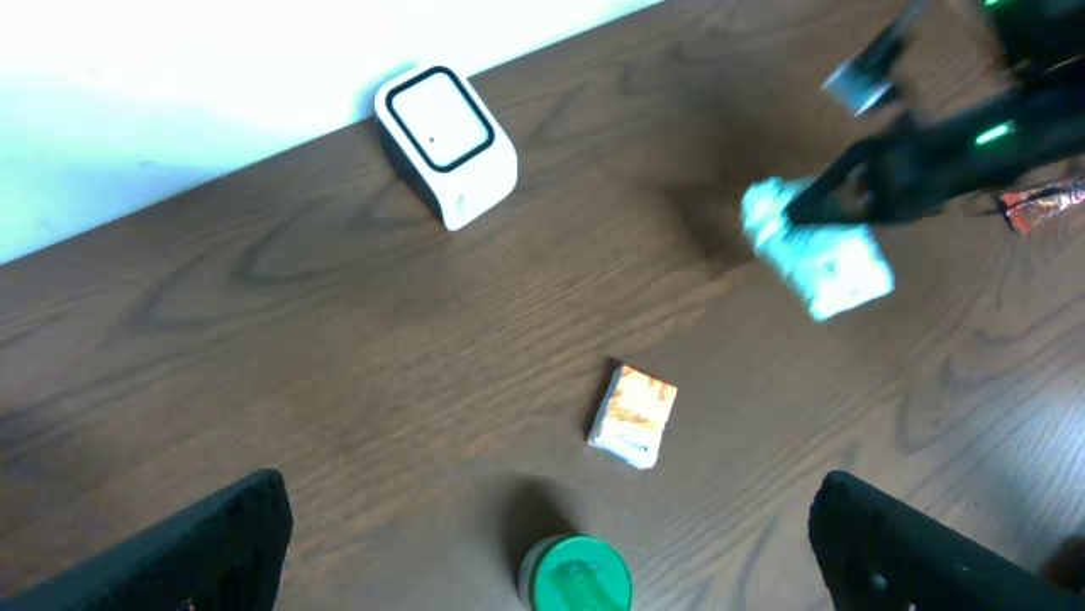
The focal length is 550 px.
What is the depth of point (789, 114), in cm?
65.9
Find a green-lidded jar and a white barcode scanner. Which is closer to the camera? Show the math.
Green-lidded jar: at (573, 571), depth ≈ 35.8 cm
White barcode scanner: at (450, 151), depth ≈ 48.0 cm
Depths: 35.8 < 48.0
Answer: green-lidded jar
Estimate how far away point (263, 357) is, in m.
0.456
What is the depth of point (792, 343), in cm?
54.4
